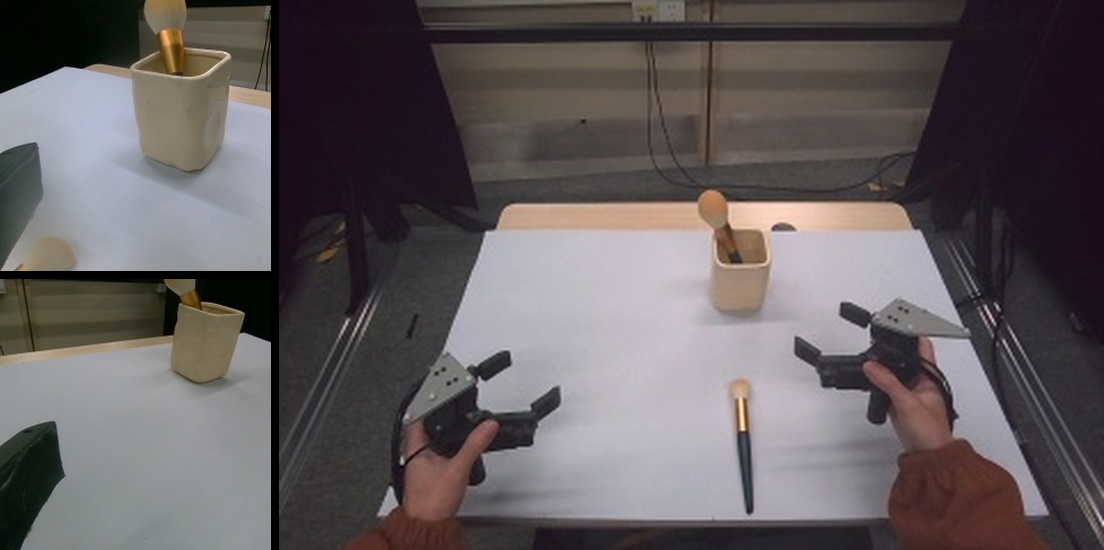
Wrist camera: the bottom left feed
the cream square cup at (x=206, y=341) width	10.0 cm
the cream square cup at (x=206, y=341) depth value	35.3 cm
